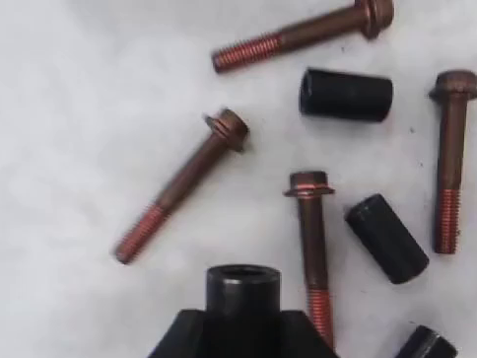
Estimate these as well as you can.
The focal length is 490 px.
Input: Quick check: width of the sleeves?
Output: Approximately 1.7cm.
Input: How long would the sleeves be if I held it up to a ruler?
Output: Approximately 3.6cm.
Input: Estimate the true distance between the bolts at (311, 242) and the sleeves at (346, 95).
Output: Approximately 5.9cm.
